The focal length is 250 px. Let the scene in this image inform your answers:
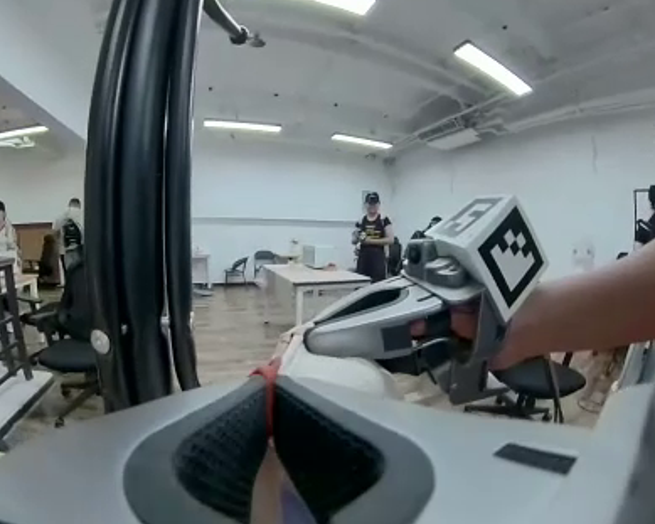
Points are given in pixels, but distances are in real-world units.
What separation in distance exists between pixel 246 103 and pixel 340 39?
194.2 centimetres

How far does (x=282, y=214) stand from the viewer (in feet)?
16.948

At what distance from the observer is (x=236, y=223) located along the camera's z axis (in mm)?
4802

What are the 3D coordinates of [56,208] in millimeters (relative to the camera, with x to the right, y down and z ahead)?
(-5118, -1075, 3063)

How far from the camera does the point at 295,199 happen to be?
5.241m

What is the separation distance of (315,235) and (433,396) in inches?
165.66

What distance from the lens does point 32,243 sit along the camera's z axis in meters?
2.907

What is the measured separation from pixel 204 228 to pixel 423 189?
15.051 ft

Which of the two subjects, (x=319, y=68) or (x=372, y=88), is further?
(x=372, y=88)

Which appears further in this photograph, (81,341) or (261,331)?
(261,331)

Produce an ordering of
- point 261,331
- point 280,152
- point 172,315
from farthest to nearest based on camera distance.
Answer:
point 280,152 > point 261,331 > point 172,315

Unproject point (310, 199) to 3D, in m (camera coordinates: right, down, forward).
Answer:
(-0.335, -1.340, 5.374)

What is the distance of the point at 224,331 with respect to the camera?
270.2 cm

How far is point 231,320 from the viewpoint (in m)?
3.046

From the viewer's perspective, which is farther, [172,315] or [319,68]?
[319,68]

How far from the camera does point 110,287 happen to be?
0.084 metres

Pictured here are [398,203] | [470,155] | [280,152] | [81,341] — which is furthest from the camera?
[398,203]

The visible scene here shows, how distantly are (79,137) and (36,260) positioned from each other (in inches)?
151.34

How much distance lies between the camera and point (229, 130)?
4.239 m

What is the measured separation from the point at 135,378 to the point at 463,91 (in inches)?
184.63

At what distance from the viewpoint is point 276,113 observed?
4022 millimetres

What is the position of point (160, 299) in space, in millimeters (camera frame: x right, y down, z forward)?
(-81, 19, 106)

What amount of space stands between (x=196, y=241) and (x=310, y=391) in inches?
201.50
